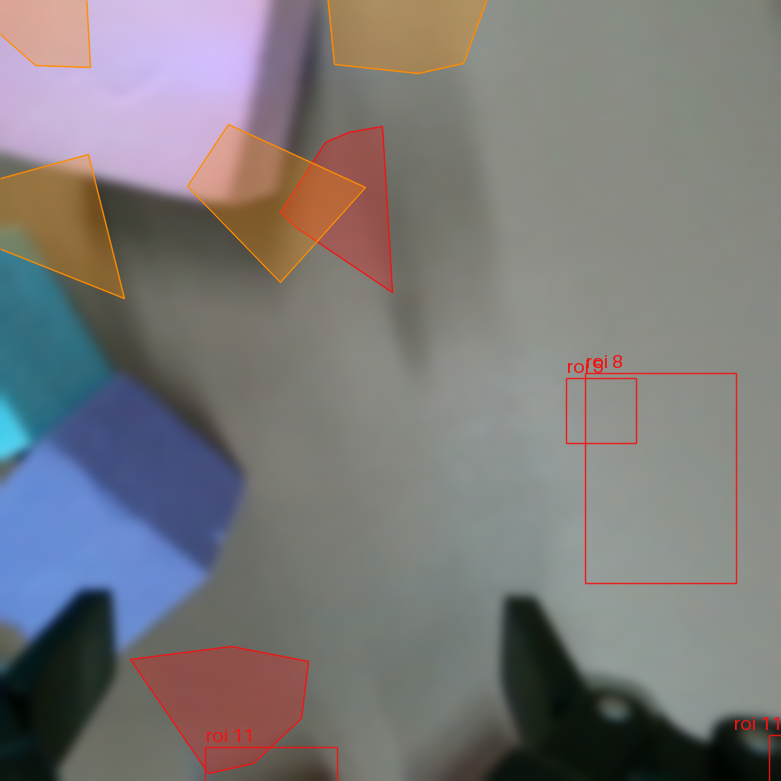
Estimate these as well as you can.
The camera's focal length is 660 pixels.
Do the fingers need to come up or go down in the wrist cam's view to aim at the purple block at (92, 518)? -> up
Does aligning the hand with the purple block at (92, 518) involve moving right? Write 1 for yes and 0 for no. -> 0
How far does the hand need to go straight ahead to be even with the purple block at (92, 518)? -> 0.8 inches
